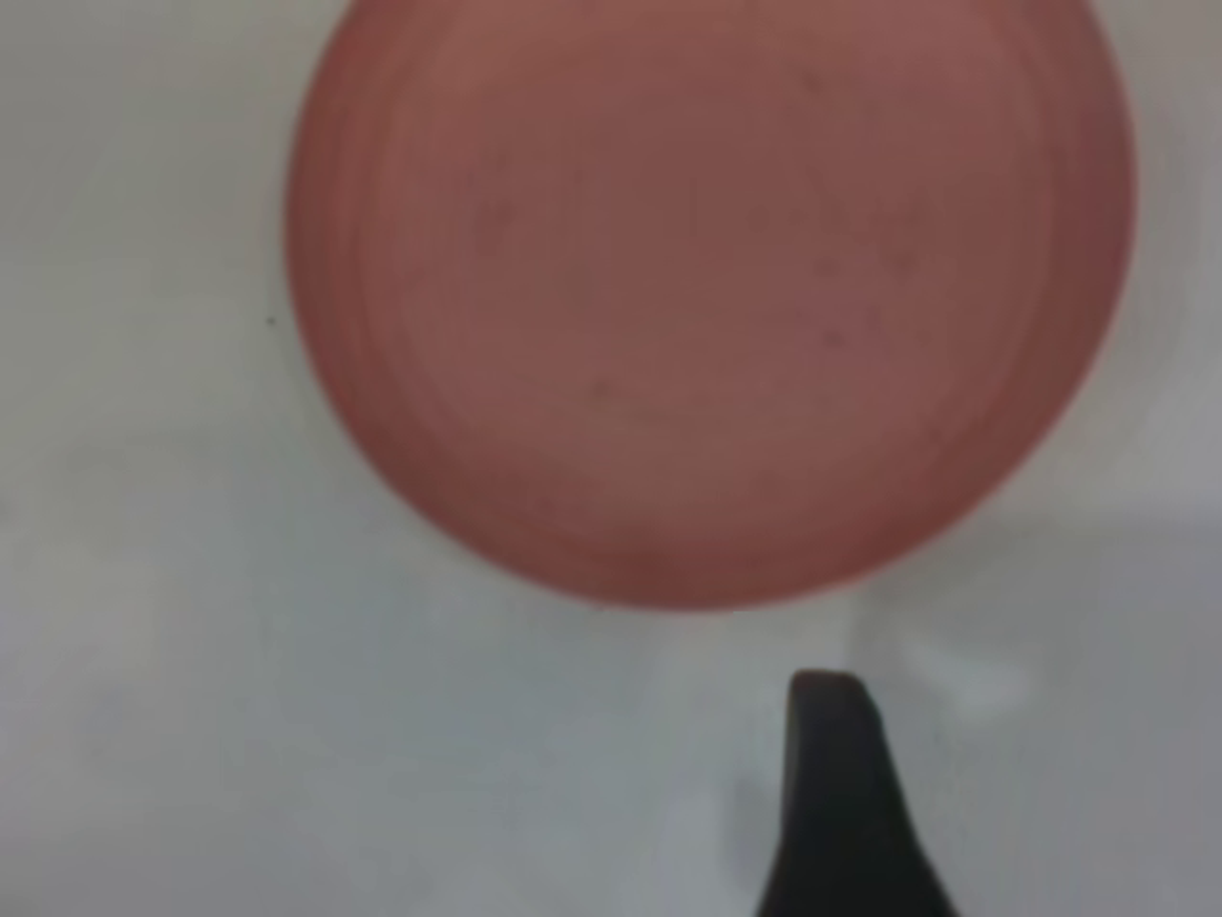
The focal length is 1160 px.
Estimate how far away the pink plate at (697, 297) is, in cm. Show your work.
Real size ~ 19.7 cm
Edge pixels: (296, 303), (1114, 303)
Apparent size = 1114 - 296 = 818 px
Depth = focal length * real size / apparent size = 1160 * 19.7 / 818 = 27.9 cm
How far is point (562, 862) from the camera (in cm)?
27.6
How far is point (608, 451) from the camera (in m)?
0.285
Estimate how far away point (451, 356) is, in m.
0.296
